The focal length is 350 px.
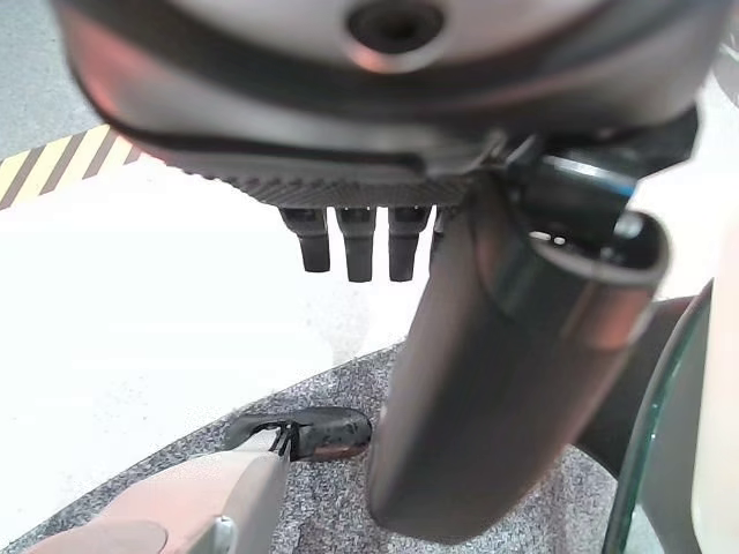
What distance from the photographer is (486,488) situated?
0.283ft

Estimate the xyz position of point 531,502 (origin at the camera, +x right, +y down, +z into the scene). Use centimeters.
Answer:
(21.8, 31.8, 52.7)

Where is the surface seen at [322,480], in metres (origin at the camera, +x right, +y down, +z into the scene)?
(-0.091, 0.264, 0.487)

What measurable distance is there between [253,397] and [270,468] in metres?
0.228

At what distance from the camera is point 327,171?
64mm

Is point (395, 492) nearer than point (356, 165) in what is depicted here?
No

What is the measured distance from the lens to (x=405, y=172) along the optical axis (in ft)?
0.205

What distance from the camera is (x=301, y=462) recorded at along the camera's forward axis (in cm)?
48.9

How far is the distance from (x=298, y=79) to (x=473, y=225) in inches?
1.52

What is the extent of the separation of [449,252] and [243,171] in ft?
0.144

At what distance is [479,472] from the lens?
0.277 feet

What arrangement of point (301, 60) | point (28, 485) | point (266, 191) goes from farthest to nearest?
1. point (28, 485)
2. point (266, 191)
3. point (301, 60)

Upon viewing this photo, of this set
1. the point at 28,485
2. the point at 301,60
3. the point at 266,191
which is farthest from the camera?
the point at 28,485

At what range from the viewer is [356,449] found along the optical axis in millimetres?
488

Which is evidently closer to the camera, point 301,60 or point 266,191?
point 301,60

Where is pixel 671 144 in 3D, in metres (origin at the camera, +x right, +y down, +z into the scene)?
(0.050, -0.026, 0.061)

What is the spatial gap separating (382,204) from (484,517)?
0.280ft

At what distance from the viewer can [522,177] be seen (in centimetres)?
5.7

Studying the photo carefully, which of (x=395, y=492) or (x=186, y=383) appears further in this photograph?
(x=186, y=383)

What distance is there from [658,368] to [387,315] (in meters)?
0.387

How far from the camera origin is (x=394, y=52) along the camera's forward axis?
4.9cm

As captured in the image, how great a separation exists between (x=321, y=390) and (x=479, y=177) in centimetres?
49.3

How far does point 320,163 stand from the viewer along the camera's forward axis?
61 mm
